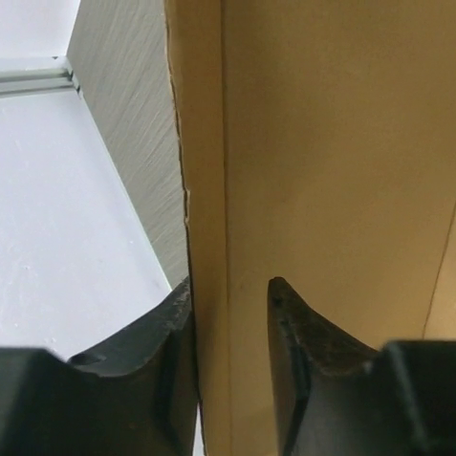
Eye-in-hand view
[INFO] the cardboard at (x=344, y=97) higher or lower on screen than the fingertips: higher
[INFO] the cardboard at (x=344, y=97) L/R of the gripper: right
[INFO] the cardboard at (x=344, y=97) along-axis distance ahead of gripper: 7 centimeters
